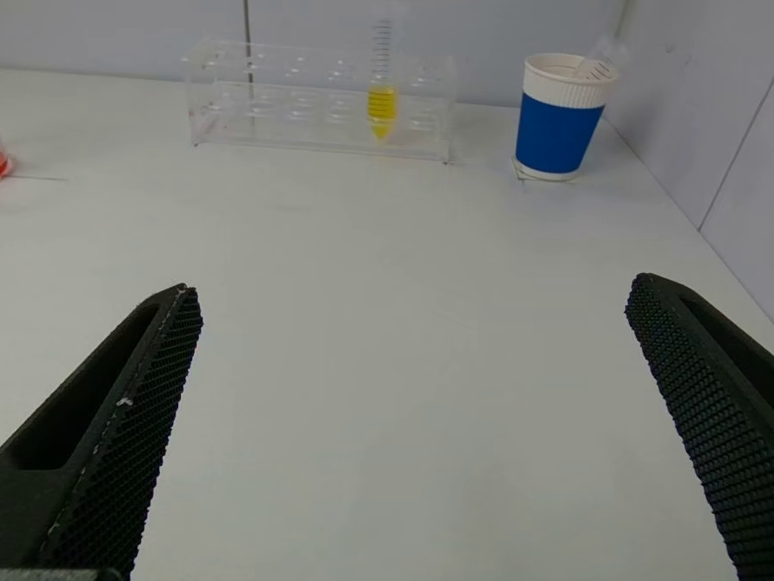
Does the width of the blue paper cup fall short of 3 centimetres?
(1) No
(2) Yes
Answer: 1
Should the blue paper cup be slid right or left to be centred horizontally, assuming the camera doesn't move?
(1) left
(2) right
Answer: 1
